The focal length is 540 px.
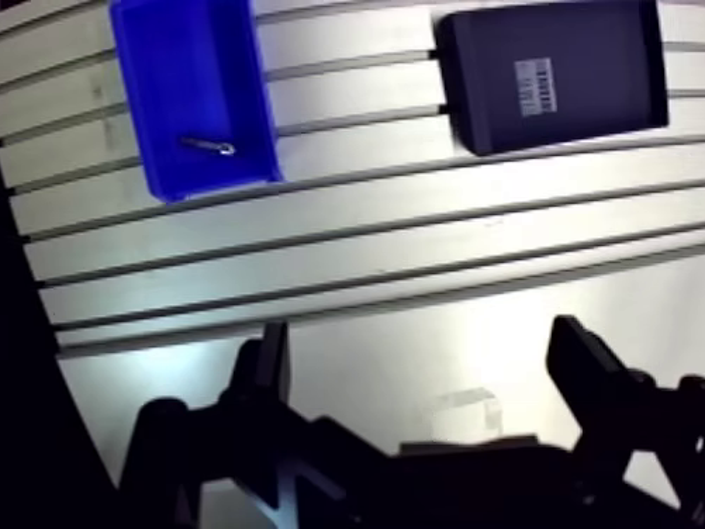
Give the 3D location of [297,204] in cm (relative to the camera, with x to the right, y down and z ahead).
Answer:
(-4.8, -5.3, 47.7)

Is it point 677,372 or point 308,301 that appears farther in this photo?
point 677,372

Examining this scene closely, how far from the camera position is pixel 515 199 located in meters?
0.493

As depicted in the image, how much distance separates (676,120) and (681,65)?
0.193 ft

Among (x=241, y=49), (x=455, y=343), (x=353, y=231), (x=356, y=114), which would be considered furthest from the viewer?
(x=455, y=343)

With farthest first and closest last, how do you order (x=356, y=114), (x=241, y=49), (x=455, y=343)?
(x=455, y=343)
(x=356, y=114)
(x=241, y=49)

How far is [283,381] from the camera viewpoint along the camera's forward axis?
0.140 metres

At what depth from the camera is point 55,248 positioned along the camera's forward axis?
1.533 feet

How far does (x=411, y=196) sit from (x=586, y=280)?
0.685 feet

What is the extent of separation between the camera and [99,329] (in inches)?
19.82

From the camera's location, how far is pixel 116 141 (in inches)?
17.25

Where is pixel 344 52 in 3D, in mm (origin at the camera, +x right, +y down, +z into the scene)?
(-6, -178, 431)

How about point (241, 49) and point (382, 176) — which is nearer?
point (241, 49)

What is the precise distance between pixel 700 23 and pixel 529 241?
30.9 cm

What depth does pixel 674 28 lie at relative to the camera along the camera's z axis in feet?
1.448

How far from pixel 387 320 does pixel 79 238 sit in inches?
12.06

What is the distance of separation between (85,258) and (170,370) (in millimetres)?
141

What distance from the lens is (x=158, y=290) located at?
49.3cm

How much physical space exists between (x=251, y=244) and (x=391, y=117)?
17.1 centimetres

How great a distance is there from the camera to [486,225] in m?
0.501

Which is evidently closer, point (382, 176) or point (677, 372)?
point (382, 176)

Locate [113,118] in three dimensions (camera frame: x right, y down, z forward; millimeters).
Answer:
(-209, -129, 430)

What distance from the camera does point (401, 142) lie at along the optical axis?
465mm
